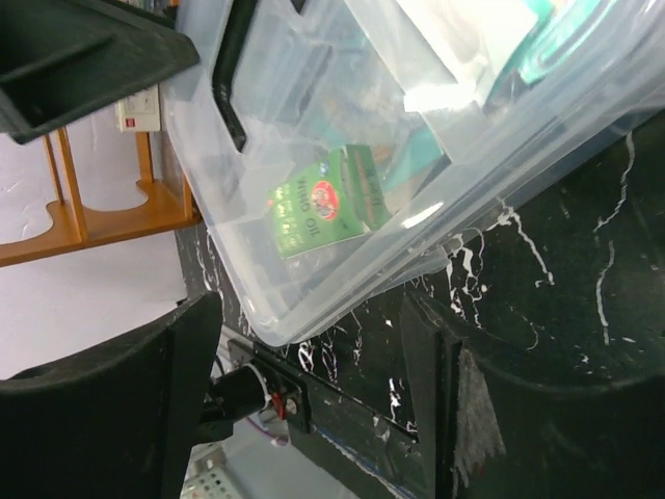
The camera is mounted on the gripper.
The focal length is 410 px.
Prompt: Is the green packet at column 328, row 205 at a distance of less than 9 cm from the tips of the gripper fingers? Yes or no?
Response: Yes.

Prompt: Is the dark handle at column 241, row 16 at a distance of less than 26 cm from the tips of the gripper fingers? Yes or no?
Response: Yes.

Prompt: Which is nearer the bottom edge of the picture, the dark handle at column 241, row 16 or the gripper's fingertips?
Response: The gripper's fingertips.

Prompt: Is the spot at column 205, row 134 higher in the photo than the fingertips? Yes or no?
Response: Yes.

